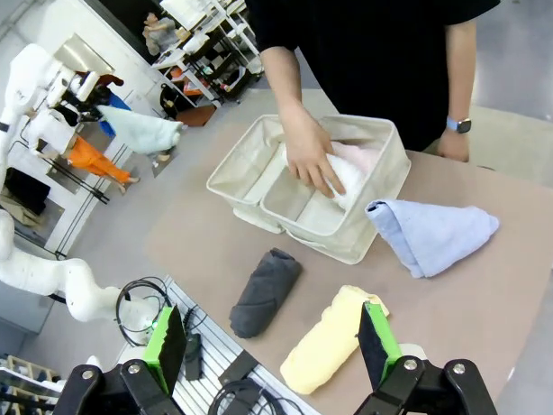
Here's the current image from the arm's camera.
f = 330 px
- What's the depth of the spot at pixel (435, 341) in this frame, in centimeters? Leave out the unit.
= 50.8
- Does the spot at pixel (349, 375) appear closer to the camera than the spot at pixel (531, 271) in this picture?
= no
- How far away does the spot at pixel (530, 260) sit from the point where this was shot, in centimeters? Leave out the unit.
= 44.8
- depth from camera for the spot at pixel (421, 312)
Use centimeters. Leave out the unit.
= 55.3
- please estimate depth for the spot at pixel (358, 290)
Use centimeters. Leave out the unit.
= 61.0
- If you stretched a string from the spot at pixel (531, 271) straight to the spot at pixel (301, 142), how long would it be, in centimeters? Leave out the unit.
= 50.9
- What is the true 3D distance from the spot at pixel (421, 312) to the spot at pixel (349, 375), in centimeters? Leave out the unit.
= 18.3
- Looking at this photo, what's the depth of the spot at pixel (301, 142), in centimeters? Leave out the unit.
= 66.3
